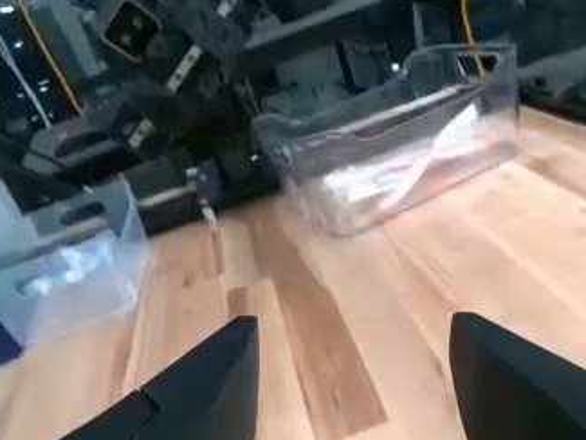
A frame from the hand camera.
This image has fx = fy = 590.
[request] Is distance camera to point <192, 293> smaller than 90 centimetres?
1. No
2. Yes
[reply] 2.
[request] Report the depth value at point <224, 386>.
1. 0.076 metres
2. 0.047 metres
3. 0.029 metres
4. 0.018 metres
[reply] 1.
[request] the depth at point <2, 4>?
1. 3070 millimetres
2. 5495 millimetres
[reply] 1.
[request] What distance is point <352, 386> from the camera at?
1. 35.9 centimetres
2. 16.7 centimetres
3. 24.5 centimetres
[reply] 1.
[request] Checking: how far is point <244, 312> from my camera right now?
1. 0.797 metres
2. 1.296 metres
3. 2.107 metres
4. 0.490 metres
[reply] 4.
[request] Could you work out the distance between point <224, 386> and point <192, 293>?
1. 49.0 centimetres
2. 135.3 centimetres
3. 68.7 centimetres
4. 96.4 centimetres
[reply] 1.
